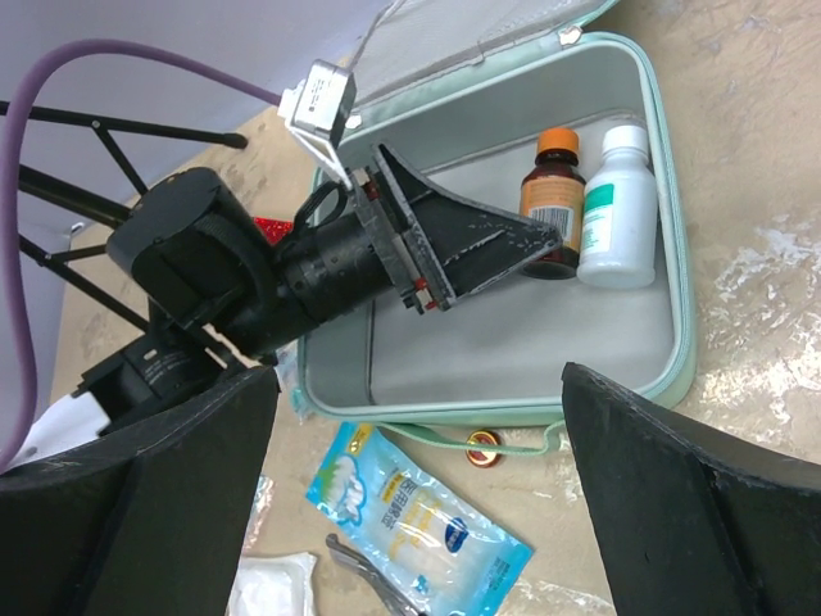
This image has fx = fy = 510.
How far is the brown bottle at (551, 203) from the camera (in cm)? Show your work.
Physical size ≈ 10.4 cm
Edge pixels: (545, 279), (558, 128)
Apparent size = √((558 - 545)² + (279 - 128)²) = 152 px
Distance from the camera = focal length · physical size / apparent size = 510 · 10.4 / 152 = 34.9 cm
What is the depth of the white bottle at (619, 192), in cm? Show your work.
Physical size ≈ 10.3 cm
Edge pixels: (615, 288), (622, 126)
Apparent size = √((622 - 615)² + (288 - 126)²) = 162 px
Distance from the camera = focal length · physical size / apparent size = 510 · 10.3 / 162 = 32.4 cm
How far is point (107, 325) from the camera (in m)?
0.69
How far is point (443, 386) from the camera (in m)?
0.39
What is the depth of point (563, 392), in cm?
15.0
